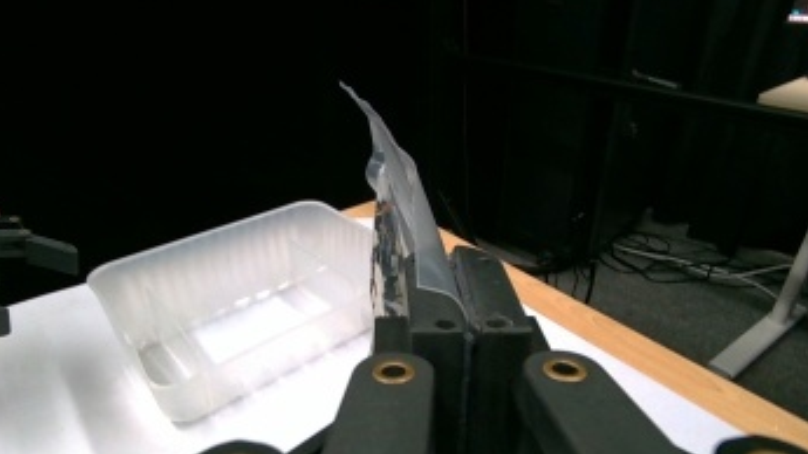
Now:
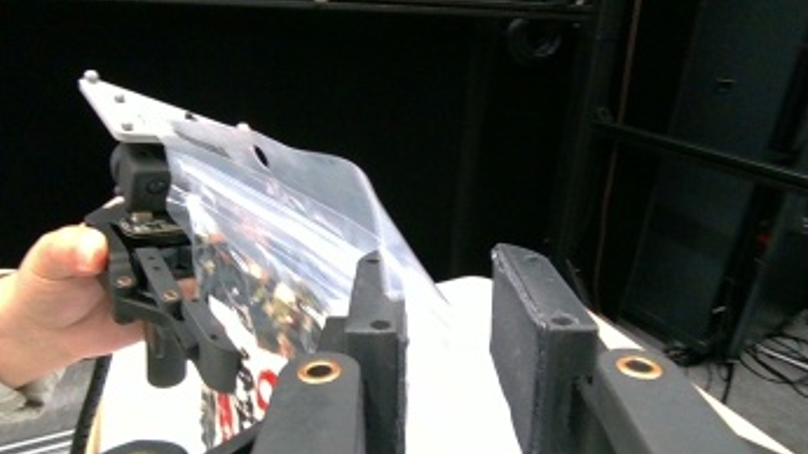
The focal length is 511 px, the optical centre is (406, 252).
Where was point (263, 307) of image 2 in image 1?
moved
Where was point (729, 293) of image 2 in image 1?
[584, 201]
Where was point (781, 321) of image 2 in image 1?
[629, 220]
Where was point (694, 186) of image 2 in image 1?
[541, 105]
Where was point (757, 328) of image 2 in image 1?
[609, 229]
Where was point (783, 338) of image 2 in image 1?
[633, 235]
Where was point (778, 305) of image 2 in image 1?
[625, 206]
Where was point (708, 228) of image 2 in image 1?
[557, 143]
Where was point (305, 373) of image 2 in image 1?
on the gripper
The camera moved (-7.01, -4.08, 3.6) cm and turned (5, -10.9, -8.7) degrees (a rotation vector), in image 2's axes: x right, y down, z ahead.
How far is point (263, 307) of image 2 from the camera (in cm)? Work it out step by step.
Match in image 1: it moved, so can't triangulate
Estimated depth ≈ 18.5 cm
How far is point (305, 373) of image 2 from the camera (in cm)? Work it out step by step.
Match in image 1: it moves with the camera, so can't triangulate
Estimated depth ≈ 7.0 cm
